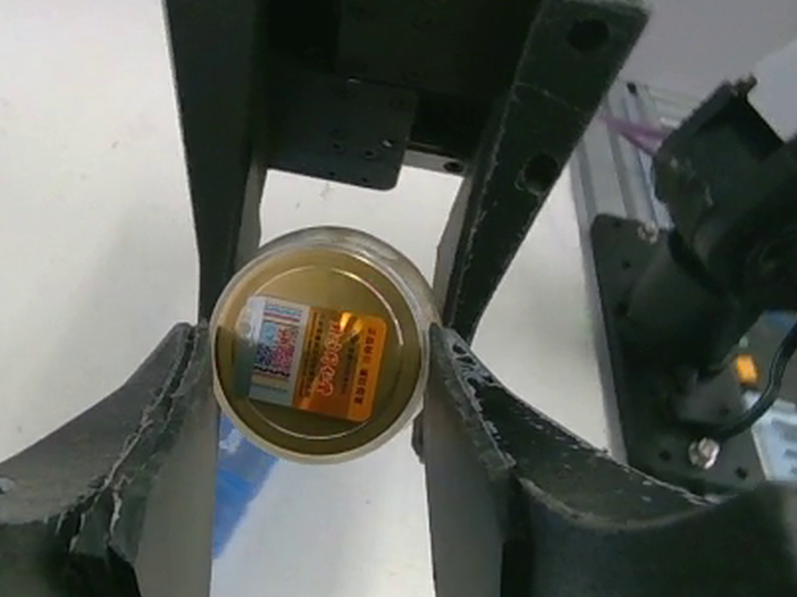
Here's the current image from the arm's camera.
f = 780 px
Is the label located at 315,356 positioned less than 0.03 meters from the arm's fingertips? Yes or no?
Yes.
